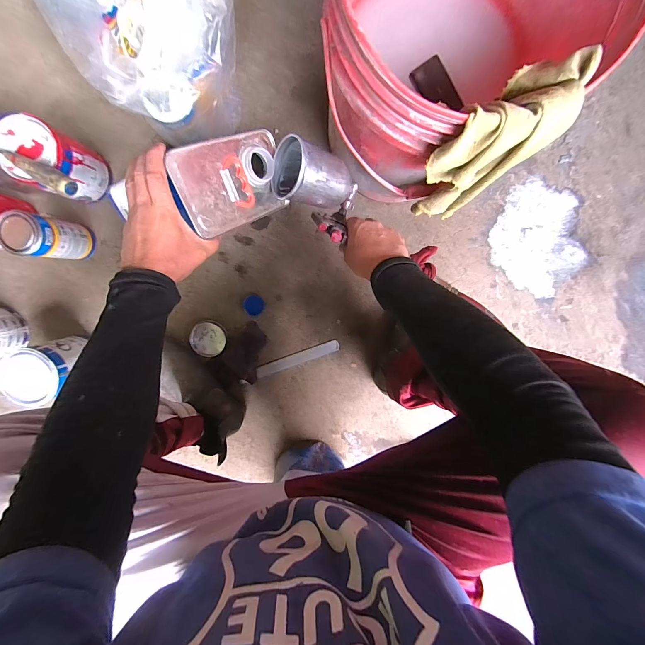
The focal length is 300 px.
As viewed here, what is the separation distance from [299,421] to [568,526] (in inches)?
22.86

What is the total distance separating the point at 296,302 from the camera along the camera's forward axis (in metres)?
0.66

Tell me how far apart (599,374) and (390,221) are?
1.548 feet

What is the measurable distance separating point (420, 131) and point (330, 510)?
1.274ft

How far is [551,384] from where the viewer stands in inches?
8.98

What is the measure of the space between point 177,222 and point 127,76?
319 mm

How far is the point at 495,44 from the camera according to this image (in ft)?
1.48

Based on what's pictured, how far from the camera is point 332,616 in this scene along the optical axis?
0.17m

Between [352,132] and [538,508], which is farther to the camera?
[352,132]

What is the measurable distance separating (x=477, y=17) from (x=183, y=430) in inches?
30.77

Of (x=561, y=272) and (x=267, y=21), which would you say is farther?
(x=561, y=272)

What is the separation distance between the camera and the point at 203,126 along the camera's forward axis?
1.744 feet

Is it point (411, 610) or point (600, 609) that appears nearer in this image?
point (600, 609)

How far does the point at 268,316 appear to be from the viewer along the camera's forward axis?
65.9 centimetres

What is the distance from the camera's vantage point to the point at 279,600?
18.5cm

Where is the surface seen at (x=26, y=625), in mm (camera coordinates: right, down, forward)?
(-158, 161, 159)

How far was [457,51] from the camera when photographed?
48.0 centimetres

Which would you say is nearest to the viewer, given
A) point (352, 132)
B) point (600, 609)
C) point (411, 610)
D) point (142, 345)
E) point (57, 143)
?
point (600, 609)

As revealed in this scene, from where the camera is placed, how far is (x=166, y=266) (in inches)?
13.59

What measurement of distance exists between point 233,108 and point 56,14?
0.27 metres

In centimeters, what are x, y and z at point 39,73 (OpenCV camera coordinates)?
(-55.8, -49.0, 58.9)

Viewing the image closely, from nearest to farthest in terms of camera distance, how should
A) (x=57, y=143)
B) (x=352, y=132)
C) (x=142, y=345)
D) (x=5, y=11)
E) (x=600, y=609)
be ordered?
(x=600, y=609), (x=142, y=345), (x=352, y=132), (x=57, y=143), (x=5, y=11)

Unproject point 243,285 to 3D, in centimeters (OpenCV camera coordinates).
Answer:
(-17.3, -8.1, 65.3)
